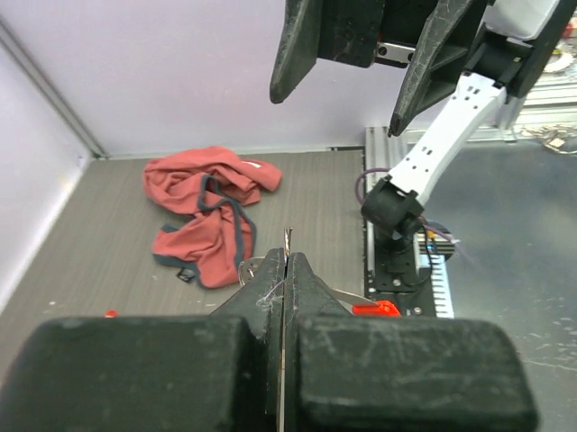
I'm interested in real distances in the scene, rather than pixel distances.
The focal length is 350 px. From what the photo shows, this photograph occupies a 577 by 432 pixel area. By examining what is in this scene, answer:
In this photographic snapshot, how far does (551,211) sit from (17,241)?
106.0 cm

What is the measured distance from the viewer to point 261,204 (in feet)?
2.44

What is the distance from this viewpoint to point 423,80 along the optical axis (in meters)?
0.17

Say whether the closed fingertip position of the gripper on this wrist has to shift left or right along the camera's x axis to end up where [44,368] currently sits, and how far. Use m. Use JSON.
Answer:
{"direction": "left", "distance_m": 0.020}

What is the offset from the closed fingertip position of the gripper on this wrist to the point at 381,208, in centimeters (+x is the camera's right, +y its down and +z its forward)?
(14.0, -3.0, 37.2)

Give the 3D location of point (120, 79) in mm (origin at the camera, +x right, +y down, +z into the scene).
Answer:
(-374, -307, 779)

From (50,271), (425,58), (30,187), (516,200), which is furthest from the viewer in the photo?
(30,187)

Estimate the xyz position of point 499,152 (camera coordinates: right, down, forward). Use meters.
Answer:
(0.432, -0.134, 0.719)

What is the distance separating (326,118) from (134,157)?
500 mm

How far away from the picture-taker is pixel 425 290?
1.883ft

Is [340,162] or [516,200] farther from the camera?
[340,162]

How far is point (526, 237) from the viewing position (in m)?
0.60

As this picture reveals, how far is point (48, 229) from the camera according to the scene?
801mm

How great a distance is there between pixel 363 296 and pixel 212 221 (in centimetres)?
30.9

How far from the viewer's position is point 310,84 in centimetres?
74.3

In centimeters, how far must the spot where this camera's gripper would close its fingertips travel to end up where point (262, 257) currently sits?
51.5

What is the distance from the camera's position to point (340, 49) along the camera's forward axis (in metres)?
0.24

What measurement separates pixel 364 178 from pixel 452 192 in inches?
6.75

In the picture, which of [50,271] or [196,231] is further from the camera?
[50,271]

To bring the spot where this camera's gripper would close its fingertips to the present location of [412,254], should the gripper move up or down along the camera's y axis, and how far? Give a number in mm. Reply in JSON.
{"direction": "down", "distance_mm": 46}

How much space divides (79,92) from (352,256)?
0.73 m

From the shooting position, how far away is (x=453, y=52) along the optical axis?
0.20 metres

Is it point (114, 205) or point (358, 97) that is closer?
point (358, 97)

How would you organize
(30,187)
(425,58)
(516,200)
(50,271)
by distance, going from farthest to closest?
(30,187) → (50,271) → (516,200) → (425,58)

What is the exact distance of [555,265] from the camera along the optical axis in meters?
0.56

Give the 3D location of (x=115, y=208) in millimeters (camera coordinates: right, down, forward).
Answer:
(-396, -21, 806)

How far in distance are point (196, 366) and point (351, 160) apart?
0.77 m
